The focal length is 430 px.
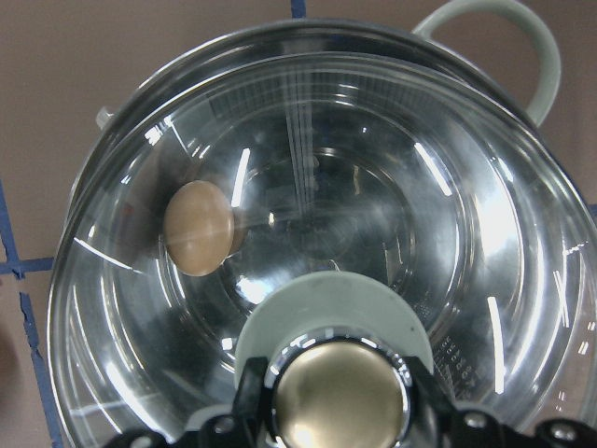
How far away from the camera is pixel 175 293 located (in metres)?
0.269

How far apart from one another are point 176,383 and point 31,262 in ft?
0.614

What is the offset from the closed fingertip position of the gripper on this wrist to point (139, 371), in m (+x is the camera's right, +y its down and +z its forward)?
(-0.094, 0.018, 0.062)

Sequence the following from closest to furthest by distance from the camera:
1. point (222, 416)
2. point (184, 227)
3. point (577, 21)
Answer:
point (222, 416)
point (184, 227)
point (577, 21)

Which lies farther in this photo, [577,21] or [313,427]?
[577,21]

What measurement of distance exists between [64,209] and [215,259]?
149 millimetres

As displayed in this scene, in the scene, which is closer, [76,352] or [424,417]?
[424,417]

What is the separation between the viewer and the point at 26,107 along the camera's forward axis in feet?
1.046

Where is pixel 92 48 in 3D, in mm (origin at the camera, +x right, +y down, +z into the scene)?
(-149, -126, 311)

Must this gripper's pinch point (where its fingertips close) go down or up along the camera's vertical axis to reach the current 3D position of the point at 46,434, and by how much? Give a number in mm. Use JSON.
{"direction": "down", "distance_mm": 122}

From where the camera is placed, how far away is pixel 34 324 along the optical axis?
350 mm

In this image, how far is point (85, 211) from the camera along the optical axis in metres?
0.195

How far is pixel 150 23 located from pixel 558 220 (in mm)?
285

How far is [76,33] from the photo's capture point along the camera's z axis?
0.309m

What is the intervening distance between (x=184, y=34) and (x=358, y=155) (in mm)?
154

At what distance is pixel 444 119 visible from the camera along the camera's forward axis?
21.0cm

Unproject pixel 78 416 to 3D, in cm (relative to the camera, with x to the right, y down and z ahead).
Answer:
(-9.9, 8.6, 19.4)

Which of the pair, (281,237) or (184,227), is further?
(281,237)

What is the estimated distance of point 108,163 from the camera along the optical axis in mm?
193

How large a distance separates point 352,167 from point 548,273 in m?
0.129

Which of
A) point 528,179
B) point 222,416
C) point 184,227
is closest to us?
point 222,416

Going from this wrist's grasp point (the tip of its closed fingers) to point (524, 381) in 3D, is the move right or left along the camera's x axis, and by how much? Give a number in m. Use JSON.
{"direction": "right", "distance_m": 0.097}

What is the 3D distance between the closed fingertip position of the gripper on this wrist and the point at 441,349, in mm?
126

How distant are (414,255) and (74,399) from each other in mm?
205

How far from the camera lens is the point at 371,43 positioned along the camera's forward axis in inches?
7.09

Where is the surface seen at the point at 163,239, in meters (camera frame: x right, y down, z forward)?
(-0.078, 0.009, 0.248)

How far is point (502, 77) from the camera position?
12.11 inches
